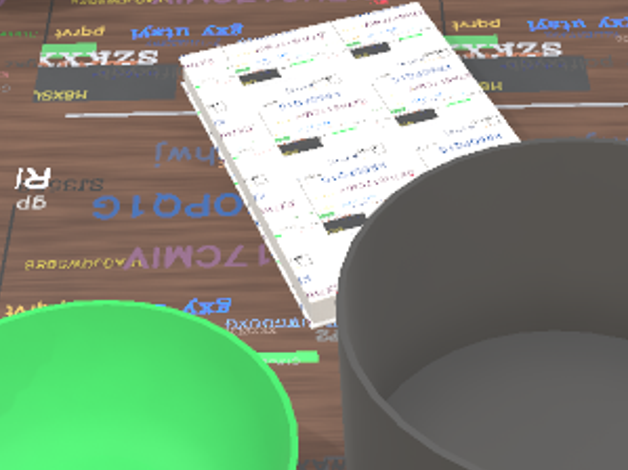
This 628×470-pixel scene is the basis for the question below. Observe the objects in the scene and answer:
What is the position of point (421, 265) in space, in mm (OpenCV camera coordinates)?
(46, 13, 714)

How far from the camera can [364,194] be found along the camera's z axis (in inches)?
32.57

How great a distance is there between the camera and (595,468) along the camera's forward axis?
70.8cm

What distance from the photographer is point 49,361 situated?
73.0 cm

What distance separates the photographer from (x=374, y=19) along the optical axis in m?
0.940

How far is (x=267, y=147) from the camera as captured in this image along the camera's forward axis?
2.810 ft

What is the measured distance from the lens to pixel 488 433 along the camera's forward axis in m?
0.725

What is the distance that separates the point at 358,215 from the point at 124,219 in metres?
0.122

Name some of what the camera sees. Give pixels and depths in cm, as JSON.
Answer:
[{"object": "pot", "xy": [608, 387], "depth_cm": 74.4}]

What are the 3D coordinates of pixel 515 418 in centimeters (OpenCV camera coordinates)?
(9.0, 8.2, 73.1)

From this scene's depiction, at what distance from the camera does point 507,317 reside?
76.3cm

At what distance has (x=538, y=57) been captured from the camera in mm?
941
